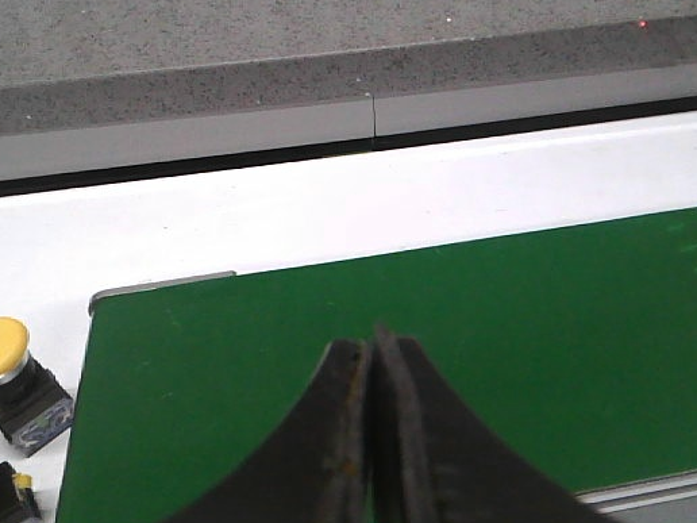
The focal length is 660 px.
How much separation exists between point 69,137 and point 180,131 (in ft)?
0.273

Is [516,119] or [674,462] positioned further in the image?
[516,119]

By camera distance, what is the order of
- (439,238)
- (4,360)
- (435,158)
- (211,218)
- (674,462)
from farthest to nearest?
(435,158) → (211,218) → (439,238) → (4,360) → (674,462)

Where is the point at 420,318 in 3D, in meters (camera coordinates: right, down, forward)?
(0.037, 0.029, 0.343)

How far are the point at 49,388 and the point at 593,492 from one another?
0.281 m

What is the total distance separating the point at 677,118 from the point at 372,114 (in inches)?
10.26

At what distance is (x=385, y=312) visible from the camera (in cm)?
34.7

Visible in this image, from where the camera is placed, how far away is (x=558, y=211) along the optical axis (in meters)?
0.487

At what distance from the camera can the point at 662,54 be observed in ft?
1.687

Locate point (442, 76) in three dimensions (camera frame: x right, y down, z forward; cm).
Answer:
(7.3, -14.4, 50.8)

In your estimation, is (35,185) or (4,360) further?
(35,185)

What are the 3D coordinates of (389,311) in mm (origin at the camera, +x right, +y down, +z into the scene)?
(22, 26, 347)

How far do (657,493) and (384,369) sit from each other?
233 mm

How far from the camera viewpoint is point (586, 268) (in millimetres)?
358

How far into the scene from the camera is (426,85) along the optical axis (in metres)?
0.514

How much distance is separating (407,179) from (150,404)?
28.3cm

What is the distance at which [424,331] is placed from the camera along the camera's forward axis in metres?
0.337

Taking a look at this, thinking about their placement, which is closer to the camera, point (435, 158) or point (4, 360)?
point (4, 360)

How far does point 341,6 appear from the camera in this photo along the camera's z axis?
0.535m

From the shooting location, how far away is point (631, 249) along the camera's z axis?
0.365 m

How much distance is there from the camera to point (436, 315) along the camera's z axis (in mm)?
343

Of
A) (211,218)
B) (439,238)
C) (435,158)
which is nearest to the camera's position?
(439,238)

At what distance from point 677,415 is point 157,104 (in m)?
0.401
